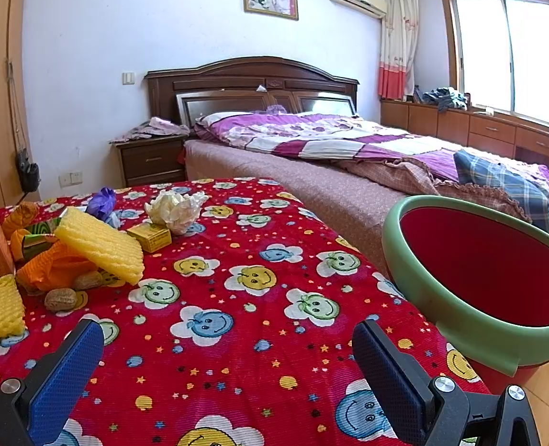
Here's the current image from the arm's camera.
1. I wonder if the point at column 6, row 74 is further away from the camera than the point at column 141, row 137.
No.
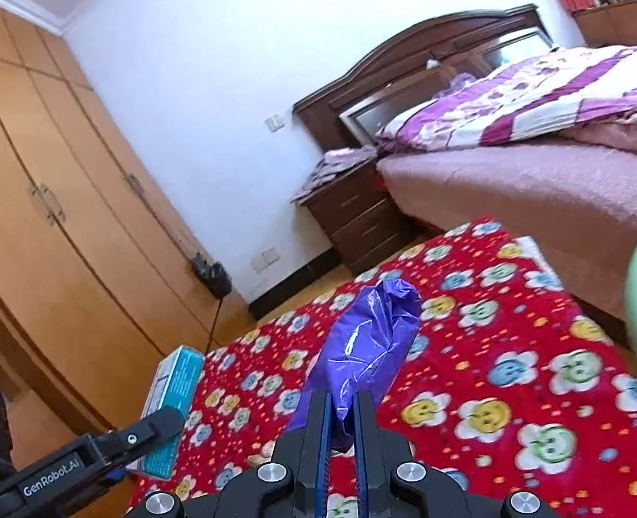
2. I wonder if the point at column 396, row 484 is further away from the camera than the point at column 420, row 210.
No.
